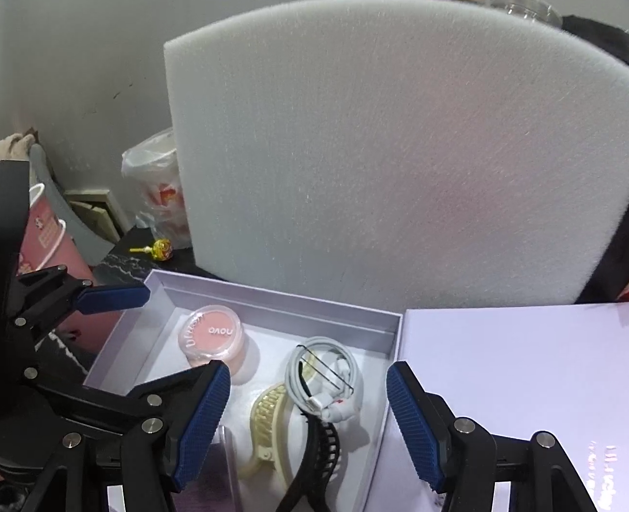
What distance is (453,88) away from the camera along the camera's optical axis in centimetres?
11.5

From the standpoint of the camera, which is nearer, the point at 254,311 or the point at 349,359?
the point at 349,359

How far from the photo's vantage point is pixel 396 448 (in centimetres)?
12.6

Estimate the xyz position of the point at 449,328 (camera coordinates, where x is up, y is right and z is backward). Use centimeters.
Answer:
(-4.3, 8.4, -16.7)

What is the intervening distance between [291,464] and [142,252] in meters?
0.325

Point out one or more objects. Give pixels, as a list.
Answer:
- coiled cable [322,377]

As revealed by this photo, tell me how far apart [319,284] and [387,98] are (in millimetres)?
152

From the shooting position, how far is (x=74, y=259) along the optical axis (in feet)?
0.660

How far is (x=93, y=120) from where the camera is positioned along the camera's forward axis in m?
0.549

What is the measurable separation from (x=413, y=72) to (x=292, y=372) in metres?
0.195

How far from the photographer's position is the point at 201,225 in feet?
0.928

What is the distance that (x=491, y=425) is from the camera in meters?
0.114

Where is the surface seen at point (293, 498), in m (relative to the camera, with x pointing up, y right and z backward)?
(-0.146, -0.012, -0.137)

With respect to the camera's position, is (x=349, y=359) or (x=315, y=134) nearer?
(x=315, y=134)

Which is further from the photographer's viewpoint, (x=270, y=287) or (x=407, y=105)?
(x=270, y=287)

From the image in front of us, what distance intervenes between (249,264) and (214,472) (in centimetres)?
18.1

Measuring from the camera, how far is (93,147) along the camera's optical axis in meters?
0.622

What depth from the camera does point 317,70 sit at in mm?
144
